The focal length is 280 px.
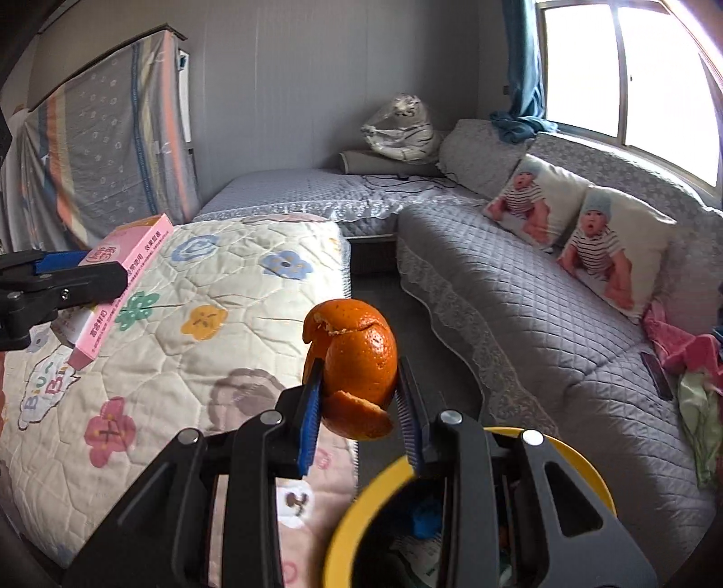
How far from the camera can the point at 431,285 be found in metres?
0.900

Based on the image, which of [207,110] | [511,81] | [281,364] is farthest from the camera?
[207,110]

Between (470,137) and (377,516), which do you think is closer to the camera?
(377,516)

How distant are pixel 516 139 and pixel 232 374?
162.2cm

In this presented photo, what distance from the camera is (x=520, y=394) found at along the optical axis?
47.7 centimetres

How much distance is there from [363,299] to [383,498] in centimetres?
111.5

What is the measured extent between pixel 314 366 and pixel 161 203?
1.751 meters

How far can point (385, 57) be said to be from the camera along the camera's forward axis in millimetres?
1496

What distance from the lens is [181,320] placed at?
0.977ft

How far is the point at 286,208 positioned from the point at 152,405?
1.030 metres

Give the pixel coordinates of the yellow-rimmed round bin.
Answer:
[583, 474]

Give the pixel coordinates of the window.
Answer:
(633, 76)

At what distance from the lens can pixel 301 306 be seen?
1.113ft

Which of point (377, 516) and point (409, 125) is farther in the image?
point (409, 125)

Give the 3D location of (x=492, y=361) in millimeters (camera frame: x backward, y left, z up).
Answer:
(-588, -306, -158)

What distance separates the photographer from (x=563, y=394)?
0.400m

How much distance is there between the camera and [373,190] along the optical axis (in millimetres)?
1343

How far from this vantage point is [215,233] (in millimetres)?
527

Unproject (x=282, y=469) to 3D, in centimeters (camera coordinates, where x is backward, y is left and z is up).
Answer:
(-6.3, 2.2, -4.8)
